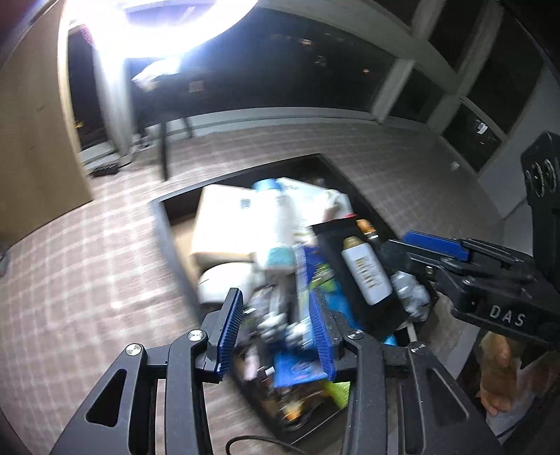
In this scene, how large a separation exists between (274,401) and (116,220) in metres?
0.34

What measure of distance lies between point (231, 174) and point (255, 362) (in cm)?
25.2

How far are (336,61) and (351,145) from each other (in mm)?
272

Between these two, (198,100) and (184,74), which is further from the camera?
(198,100)

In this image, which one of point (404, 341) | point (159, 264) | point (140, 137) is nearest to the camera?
point (404, 341)

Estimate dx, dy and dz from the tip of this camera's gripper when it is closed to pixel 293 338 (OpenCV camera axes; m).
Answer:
(0.015, 0.054, 0.043)

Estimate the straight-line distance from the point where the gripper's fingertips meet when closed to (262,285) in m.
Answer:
0.10

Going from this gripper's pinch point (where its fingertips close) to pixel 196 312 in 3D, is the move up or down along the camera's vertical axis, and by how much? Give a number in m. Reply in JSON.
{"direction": "down", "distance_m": 0.041}

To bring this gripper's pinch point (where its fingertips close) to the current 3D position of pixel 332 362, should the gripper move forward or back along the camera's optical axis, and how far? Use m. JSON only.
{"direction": "back", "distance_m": 0.060}

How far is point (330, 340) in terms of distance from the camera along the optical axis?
0.256 ft

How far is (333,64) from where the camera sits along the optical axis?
461 millimetres

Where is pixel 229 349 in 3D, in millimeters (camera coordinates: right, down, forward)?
(-20, 47, 80)

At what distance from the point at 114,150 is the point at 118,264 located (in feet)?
0.90

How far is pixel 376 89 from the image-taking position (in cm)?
61.6

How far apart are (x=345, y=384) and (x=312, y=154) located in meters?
0.37

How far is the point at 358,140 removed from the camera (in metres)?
0.57

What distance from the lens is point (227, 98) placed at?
43.4 cm

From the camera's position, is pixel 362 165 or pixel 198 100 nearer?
pixel 198 100

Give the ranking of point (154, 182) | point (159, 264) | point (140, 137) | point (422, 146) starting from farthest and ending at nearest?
point (422, 146) > point (140, 137) > point (154, 182) > point (159, 264)

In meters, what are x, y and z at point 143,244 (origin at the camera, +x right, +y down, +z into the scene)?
(-0.189, 0.011, 0.264)

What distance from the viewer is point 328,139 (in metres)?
0.52

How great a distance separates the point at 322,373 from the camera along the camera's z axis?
6.63 inches

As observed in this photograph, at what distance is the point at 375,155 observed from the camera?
0.54m

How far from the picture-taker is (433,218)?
0.46 meters

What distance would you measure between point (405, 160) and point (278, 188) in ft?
1.90

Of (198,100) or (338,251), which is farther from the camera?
(198,100)

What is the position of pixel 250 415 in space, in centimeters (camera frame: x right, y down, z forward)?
(-3.0, 20.5, 18.3)
